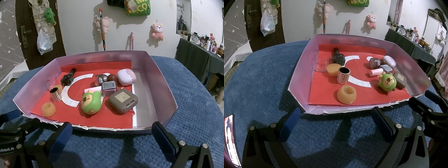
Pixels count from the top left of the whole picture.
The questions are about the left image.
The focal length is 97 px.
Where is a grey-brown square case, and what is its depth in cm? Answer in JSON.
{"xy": [123, 99], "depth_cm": 18.0}
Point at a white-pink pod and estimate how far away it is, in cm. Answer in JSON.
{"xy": [126, 77], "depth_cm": 23.0}
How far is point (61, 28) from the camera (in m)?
1.089
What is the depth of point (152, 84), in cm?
20.4
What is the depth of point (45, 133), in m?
0.154
